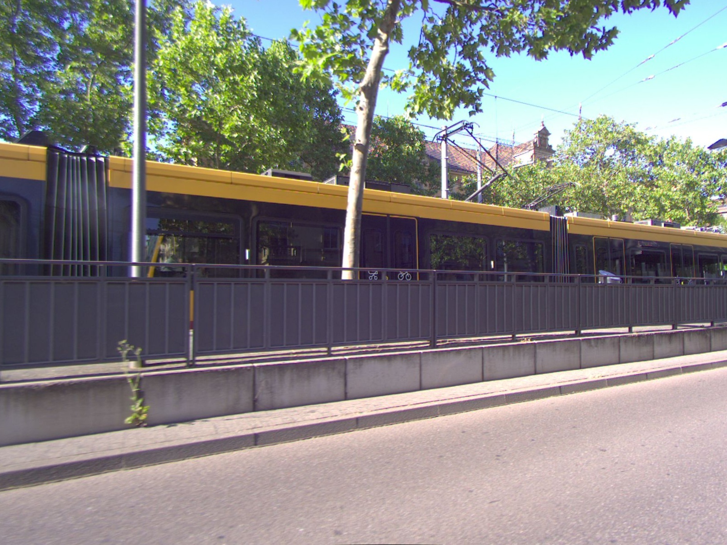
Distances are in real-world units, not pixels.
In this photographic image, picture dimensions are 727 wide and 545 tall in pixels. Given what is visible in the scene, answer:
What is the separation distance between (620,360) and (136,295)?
702cm

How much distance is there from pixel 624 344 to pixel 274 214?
6632 millimetres

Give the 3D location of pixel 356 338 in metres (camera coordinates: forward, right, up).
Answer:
(5.16, -0.07, -0.73)

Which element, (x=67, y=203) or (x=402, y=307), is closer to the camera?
(x=402, y=307)

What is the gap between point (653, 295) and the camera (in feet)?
26.1

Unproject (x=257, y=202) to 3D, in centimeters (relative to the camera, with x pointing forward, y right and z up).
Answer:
(853, -196, 126)

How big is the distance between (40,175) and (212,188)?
242 centimetres

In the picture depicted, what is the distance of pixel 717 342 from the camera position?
8773mm

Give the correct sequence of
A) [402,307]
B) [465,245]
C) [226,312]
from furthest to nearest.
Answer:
[465,245] → [402,307] → [226,312]

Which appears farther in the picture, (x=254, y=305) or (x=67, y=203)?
(x=67, y=203)

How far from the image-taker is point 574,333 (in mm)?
6714

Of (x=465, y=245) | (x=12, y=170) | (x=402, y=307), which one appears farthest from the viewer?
(x=465, y=245)

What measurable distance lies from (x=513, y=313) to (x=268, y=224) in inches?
248

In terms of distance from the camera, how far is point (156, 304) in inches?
167

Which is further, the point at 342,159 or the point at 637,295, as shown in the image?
the point at 637,295

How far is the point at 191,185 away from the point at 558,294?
20.9ft

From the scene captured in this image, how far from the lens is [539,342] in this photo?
20.8 ft

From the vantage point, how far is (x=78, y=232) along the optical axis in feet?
23.7

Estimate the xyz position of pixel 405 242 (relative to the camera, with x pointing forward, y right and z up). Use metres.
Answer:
(9.99, 0.96, 0.64)

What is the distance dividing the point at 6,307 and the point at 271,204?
5.21 metres

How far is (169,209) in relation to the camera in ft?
25.9

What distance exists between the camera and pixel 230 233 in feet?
26.6

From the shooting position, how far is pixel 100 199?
7.27 metres
